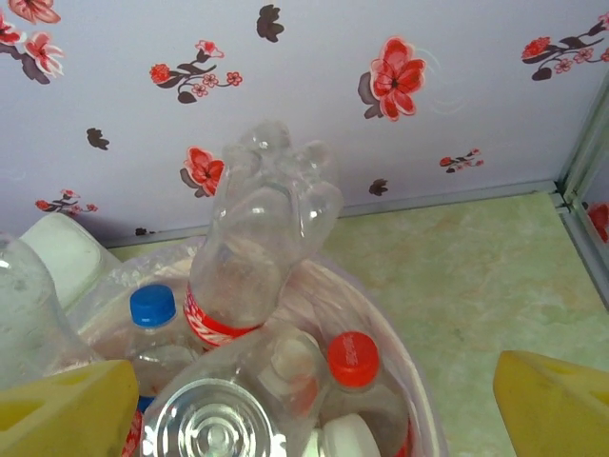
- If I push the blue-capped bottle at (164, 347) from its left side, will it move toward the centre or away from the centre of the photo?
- toward the centre
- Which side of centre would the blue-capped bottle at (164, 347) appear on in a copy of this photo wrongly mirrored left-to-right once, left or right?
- right
